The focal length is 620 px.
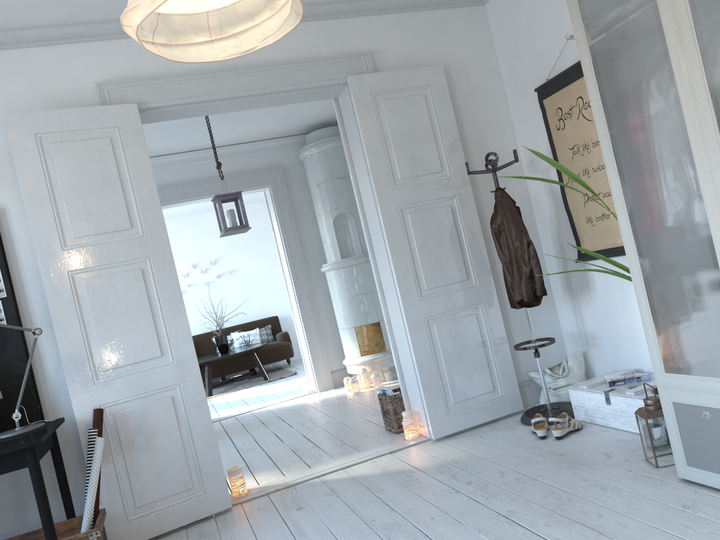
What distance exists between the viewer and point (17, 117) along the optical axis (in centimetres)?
322

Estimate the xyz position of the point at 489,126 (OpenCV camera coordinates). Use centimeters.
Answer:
(89, -106, 426)

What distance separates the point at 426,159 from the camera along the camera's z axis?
4004mm

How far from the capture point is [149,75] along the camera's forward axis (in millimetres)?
3594

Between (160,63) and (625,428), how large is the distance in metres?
3.28

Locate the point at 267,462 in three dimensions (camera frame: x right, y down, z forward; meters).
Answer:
(-0.65, 1.27, 4.38)

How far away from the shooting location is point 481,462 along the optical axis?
3329 millimetres

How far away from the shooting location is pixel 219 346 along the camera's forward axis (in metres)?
9.14

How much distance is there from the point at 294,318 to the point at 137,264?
374 centimetres

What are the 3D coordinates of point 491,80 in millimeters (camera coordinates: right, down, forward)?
(907, -1383, 4290)

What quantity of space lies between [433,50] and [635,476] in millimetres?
2891

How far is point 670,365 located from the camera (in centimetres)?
480

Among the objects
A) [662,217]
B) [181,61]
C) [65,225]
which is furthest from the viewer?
[662,217]

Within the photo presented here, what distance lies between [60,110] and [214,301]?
732 cm

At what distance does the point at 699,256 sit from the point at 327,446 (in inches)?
118

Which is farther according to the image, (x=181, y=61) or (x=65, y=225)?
(x=65, y=225)

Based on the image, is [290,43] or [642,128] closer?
[290,43]

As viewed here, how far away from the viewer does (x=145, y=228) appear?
344cm

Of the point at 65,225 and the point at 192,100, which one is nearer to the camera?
the point at 65,225

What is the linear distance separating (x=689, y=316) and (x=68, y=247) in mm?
4260

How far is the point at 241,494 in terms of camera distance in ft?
12.0

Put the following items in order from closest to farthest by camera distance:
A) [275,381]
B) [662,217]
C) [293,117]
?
[662,217]
[293,117]
[275,381]

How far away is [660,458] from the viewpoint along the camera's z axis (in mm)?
2710
